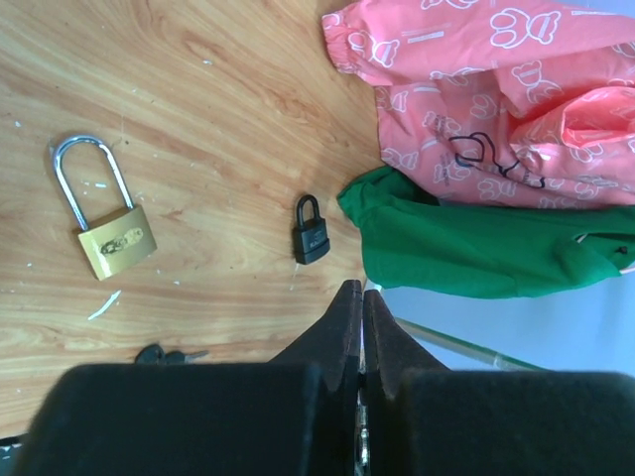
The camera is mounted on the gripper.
the black padlock at (311, 238) is the destination; in depth from the camera, the brass padlock at (118, 243) goes farther
direction to move the brass padlock at (118, 243) to reach the black padlock at (311, 238), left or right: right
